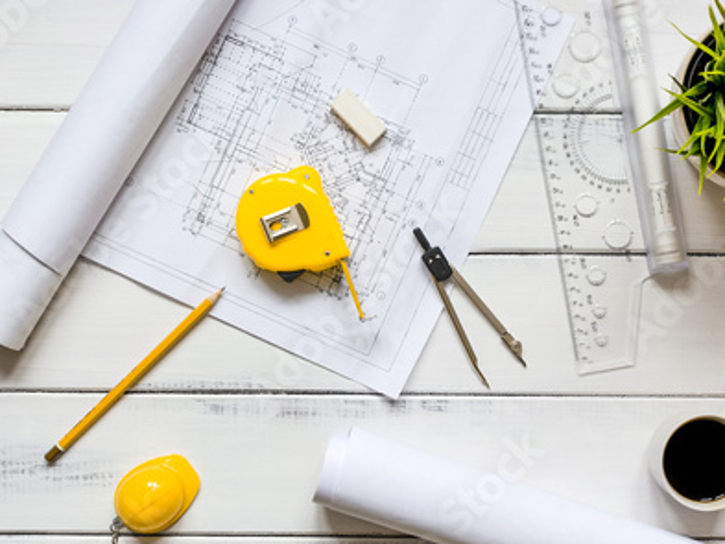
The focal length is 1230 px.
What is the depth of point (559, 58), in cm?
90.6
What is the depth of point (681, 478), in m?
0.875
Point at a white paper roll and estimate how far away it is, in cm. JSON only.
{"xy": [535, 528], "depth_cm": 86.6}
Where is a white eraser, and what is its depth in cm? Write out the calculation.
Position in the image: (358, 118)
Edges: (338, 94), (379, 139)
Apparent size = √((379 − 338)² + (139 − 94)²) = 61 px
Actual size ≈ 4.4 cm
Depth = focal length × actual size ÷ apparent size = 1230 × 4.4 ÷ 61 = 88.7 cm
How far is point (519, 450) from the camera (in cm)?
90.7
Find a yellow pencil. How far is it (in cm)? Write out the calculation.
Position in the image: (133, 377)
Edges: (47, 460), (222, 290)
Apparent size = √((222 − 47)² + (460 − 290)²) = 244 px
Actual size ≈ 17.9 cm
Depth = focal length × actual size ÷ apparent size = 1230 × 17.9 ÷ 244 = 90.2 cm
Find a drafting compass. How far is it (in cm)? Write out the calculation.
Position in the image: (452, 273)
Edges: (414, 229), (524, 366)
Apparent size = √((524 − 414)² + (366 − 229)²) = 176 px
Actual size ≈ 12.9 cm
Depth = focal length × actual size ÷ apparent size = 1230 × 12.9 ÷ 176 = 90.2 cm
